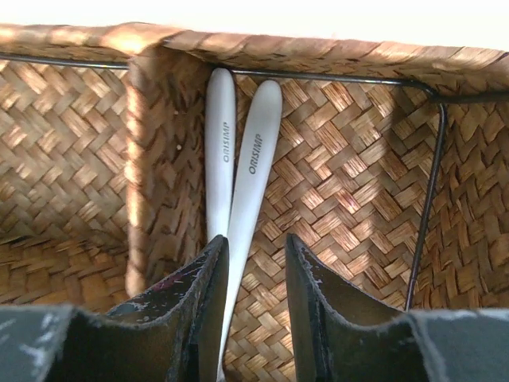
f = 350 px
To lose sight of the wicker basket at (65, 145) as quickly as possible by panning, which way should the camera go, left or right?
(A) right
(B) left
(A)
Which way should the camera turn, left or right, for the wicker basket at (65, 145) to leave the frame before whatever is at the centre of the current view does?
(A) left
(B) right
(B)
